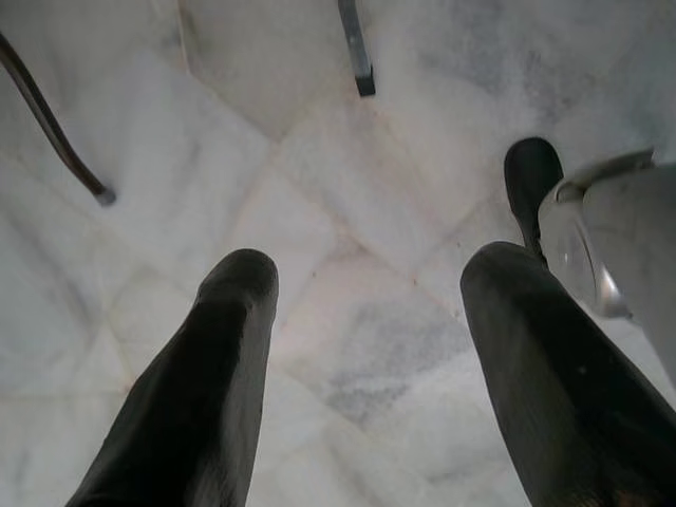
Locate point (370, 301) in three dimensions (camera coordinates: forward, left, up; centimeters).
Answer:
(63.3, -3.9, -6.9)

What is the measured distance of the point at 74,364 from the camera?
789mm

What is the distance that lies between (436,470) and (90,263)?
0.670 m

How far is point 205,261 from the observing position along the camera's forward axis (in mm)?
660

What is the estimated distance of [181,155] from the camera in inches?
24.45

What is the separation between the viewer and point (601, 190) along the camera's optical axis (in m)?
0.222

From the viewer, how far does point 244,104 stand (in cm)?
58.7

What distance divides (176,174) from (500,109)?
1.527ft

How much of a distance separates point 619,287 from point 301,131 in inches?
18.49

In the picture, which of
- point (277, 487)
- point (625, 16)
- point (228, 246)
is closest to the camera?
point (625, 16)

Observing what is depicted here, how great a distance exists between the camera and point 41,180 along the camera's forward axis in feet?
2.244

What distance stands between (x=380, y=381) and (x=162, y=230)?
0.417 metres

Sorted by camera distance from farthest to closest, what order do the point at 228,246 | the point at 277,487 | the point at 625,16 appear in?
1. the point at 277,487
2. the point at 228,246
3. the point at 625,16

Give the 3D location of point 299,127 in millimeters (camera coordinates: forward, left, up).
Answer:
(584, 62, 178)

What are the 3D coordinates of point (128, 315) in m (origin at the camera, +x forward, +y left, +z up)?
(0.717, 0.371, -0.103)

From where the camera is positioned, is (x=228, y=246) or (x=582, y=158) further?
(x=228, y=246)

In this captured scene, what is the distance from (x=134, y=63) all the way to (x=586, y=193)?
614 mm

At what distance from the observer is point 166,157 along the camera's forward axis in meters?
0.626

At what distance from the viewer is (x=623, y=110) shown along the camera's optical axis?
1.703 feet

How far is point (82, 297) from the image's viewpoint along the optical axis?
0.733 meters

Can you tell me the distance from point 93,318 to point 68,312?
0.059 meters

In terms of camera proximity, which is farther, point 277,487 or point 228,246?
point 277,487

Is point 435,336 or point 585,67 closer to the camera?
point 585,67
